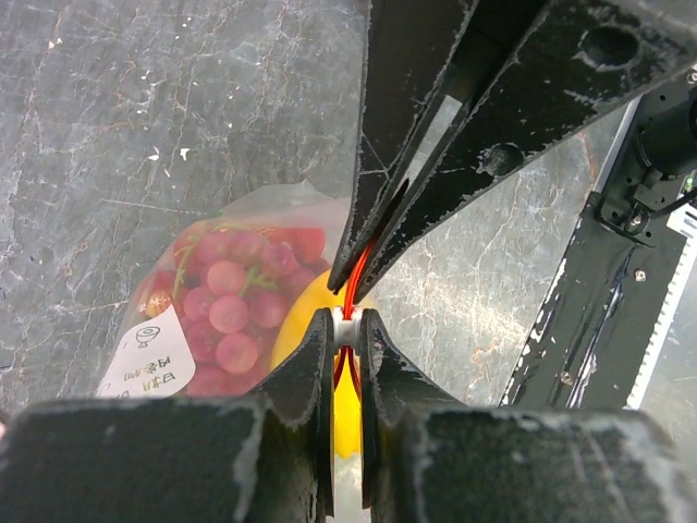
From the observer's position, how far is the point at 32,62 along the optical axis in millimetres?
352

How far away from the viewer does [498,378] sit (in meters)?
0.382

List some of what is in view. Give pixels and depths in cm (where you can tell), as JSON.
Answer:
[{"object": "zipper", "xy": [352, 278], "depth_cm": 13.6}, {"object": "yellow fruit", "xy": [295, 328]}]

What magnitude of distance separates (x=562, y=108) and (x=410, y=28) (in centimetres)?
3.0

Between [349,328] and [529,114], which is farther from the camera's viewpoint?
[349,328]

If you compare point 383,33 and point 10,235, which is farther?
point 10,235

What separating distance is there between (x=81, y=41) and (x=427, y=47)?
40.5 cm

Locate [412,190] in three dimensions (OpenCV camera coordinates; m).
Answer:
(0.014, -0.018, 0.108)

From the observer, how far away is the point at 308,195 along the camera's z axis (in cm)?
37.5

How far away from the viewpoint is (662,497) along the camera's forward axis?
29 mm

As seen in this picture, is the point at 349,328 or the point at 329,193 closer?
the point at 349,328

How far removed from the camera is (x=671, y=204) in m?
0.420

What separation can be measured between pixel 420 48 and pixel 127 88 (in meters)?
0.369

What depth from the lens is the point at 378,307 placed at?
1.224 ft

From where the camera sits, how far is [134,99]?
0.362m

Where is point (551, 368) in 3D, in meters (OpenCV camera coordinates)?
(0.181, 0.100, 0.390)

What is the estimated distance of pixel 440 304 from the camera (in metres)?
0.382

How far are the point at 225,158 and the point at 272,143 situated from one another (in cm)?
4.3
